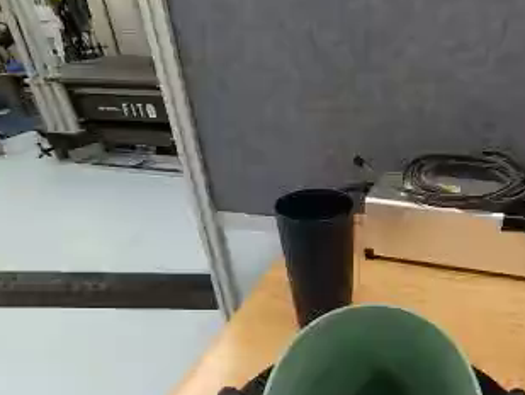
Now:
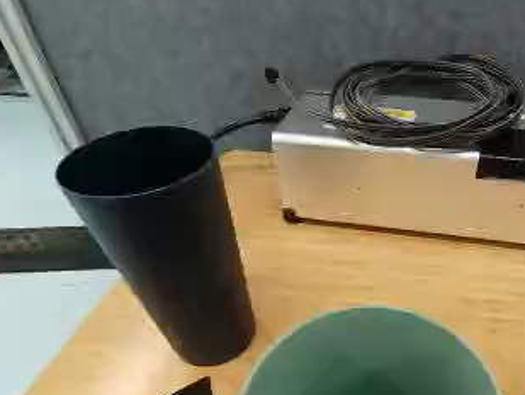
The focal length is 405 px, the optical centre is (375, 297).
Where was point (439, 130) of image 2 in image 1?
[476, 198]
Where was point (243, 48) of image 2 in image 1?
[338, 142]
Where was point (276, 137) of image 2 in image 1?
[367, 199]
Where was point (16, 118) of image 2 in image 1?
[107, 183]
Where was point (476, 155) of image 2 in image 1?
[501, 215]
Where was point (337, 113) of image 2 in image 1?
[407, 185]
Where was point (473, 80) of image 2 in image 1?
[499, 168]
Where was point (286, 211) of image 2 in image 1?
[367, 251]
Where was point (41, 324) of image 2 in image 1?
[122, 350]
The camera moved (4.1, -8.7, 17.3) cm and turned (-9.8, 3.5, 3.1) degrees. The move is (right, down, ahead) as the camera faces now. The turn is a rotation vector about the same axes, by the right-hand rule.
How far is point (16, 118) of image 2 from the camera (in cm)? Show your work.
Match in image 1: (107, 183)
Lens distortion: too large to triangulate
Depth by eye ≈ 232.1 cm
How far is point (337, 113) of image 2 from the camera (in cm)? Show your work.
Match in image 1: (407, 185)
Lens distortion: small
Without the rotation = (407, 185) rotated by (9.8, -3.5, -3.1) degrees = (375, 105)
Shift in x = 375 - 337 = 38 px
Pixels from centre = 375 - 375 = 0 px
Depth = (focal length * move right - pixels from centre * move ahead) / shift = (405 * 4.1 - 0 * 17.3) / 38 = (1660.5 - 0) / 38 = 1660.5 / 38 = 43.7 cm
